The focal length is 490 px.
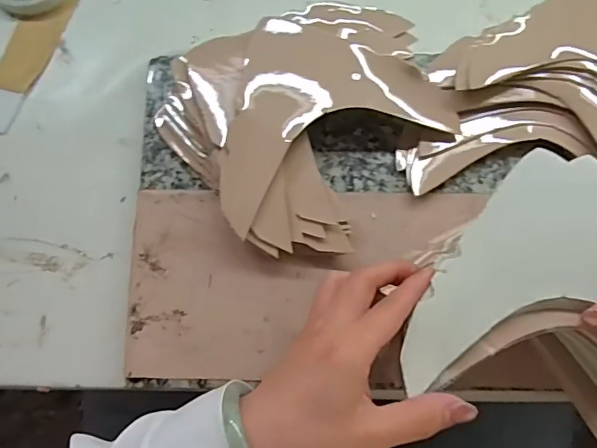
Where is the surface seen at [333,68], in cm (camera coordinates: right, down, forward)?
(2.7, -12.3, 39.3)

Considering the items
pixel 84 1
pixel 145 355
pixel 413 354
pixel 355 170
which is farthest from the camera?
pixel 84 1

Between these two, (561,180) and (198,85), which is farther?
(198,85)

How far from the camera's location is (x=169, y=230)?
1.269ft

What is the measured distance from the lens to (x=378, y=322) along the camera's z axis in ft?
0.95

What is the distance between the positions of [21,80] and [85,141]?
3.56 inches

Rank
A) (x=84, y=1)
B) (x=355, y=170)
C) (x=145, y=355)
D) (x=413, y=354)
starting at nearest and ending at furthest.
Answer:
(x=413, y=354) < (x=145, y=355) < (x=355, y=170) < (x=84, y=1)

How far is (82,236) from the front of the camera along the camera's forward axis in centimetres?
41.0

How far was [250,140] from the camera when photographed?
0.37 meters

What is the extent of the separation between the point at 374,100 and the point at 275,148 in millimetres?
86

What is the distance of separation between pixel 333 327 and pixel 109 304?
0.684ft

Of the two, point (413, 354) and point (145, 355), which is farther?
point (145, 355)

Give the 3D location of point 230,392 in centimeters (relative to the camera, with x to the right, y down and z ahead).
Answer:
(-4.2, 10.4, 29.9)

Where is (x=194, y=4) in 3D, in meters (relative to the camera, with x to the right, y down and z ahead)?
(-0.101, -0.210, 0.468)

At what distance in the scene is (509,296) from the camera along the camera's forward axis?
0.31 meters

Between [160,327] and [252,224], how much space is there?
0.11m

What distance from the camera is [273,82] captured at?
0.37 metres

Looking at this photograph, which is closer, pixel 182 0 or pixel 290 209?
pixel 290 209

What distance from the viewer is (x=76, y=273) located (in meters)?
0.40

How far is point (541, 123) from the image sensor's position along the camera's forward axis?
40.7 cm

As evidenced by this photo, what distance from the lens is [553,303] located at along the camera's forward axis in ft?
1.02

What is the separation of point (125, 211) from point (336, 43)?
0.23 m

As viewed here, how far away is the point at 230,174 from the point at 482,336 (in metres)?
0.20
